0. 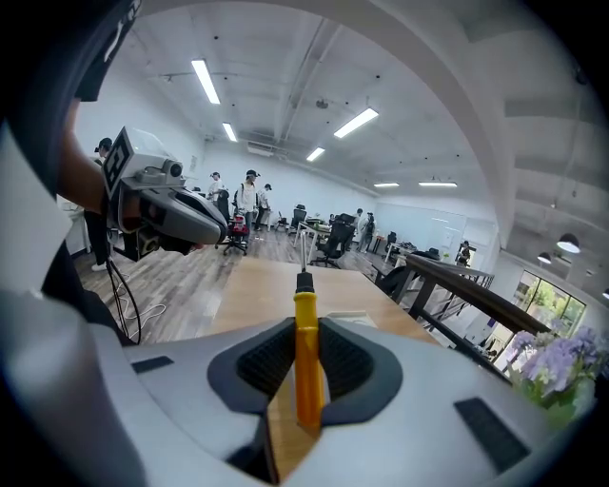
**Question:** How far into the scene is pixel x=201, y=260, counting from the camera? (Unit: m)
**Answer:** 2.07 m

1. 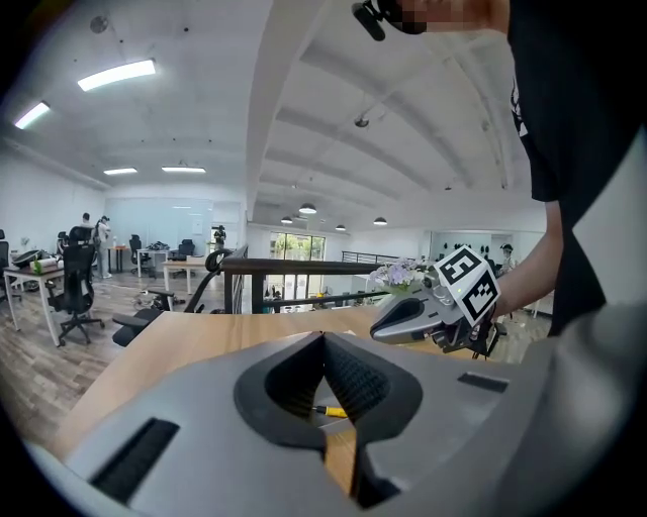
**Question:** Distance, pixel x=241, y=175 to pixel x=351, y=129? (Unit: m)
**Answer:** 3.54 m

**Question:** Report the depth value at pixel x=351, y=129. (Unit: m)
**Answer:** 2.88 m

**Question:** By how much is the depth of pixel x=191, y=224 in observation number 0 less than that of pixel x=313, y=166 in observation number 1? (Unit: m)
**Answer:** 4.23 m

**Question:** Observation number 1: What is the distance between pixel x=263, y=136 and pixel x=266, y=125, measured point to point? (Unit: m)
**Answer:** 0.19 m

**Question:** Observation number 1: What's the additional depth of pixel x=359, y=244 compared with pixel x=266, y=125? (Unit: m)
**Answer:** 6.66 m

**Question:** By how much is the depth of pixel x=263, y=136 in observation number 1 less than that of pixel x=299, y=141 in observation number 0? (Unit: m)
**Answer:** 3.24 m

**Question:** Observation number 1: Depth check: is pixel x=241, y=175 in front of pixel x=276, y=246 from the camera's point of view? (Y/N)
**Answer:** Y

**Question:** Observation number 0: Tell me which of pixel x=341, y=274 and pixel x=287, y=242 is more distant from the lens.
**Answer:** pixel x=287, y=242

